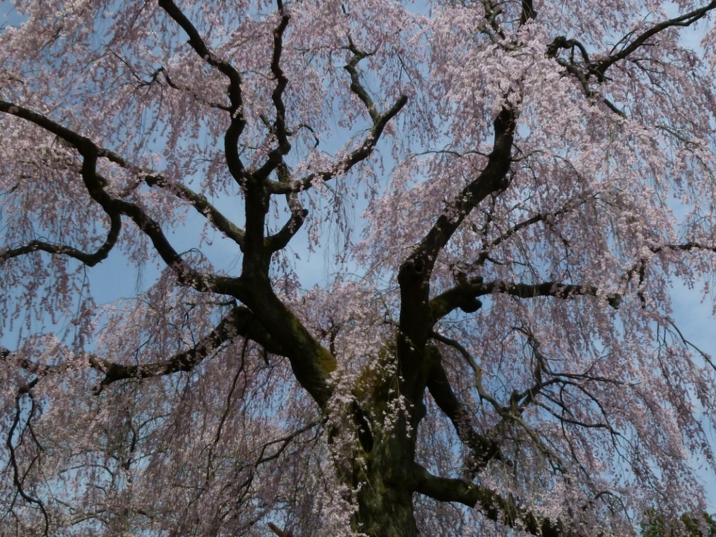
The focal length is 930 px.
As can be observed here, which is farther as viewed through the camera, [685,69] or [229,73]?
[685,69]

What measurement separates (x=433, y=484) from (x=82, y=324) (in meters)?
3.44

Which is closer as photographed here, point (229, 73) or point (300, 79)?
point (229, 73)

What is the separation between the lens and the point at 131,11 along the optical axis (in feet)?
25.5

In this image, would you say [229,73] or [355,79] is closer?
[229,73]

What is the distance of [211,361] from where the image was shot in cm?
937

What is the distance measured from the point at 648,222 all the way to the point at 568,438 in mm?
2431

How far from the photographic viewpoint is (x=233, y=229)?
28.0ft

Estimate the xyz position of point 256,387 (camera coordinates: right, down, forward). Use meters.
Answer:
(-1.08, 1.26, 9.88)

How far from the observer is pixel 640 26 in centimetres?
881

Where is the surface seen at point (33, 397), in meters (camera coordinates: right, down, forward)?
(-2.89, 1.14, 8.28)

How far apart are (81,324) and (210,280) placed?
4.10 feet

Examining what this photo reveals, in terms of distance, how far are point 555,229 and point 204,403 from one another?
379 centimetres

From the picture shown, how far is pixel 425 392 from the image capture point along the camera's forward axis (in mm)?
9557

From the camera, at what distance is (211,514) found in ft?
28.2

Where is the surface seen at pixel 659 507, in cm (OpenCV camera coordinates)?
(278, 220, 866)

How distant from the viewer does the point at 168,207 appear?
30.7 feet

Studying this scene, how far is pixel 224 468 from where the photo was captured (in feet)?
31.2

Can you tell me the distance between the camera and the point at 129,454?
9392mm

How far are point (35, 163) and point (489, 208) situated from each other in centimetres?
408

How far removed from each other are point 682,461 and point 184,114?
5815 millimetres
